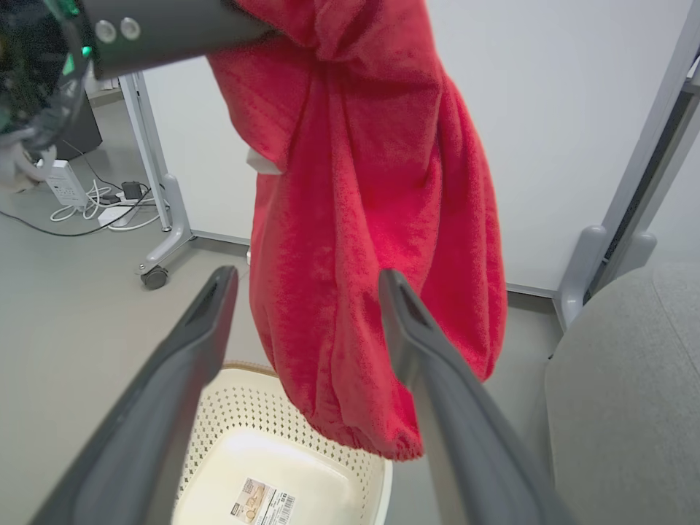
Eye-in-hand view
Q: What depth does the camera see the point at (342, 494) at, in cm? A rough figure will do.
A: I'd estimate 50 centimetres.
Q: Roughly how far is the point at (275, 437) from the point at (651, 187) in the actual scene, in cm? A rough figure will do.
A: roughly 75 centimetres
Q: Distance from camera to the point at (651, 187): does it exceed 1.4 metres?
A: no
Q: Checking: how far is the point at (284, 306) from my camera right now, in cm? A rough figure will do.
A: Estimated at 14 centimetres.
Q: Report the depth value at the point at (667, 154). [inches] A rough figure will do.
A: Roughly 24 inches from the viewpoint.
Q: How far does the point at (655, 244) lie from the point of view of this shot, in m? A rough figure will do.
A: The depth is 0.68 metres.
